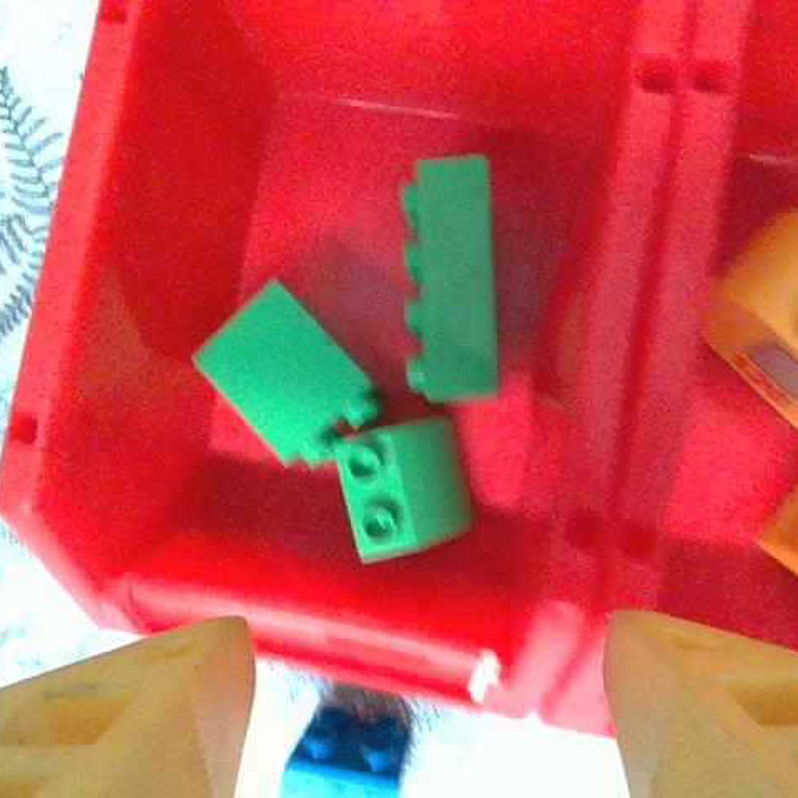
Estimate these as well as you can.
Q: Two claims: the green lego at (x=271, y=361) is to the left of the green brick at (x=448, y=256), or the green lego at (x=271, y=361) is to the right of the green brick at (x=448, y=256), from the camera's view. Which direction appears in the false claim: left or right?
A: right
Q: Measuring sideways from the green lego at (x=271, y=361), which edge of the frame, left or right, could a ruler reach in the shortest distance?
A: left
Q: In a top-to-bottom list of what's in the photo, would the green brick at (x=448, y=256) be placed after the blue lego at (x=344, y=757)?
A: no
